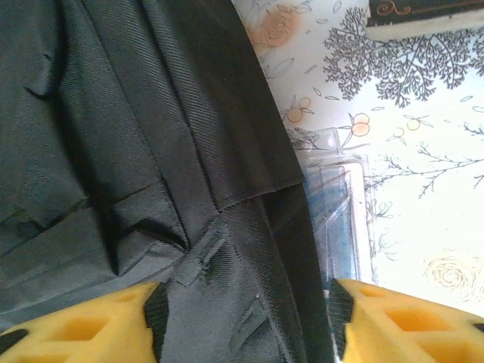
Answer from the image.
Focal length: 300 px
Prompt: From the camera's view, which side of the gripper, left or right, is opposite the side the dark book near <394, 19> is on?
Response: left

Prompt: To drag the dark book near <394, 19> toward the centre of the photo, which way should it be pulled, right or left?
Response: left

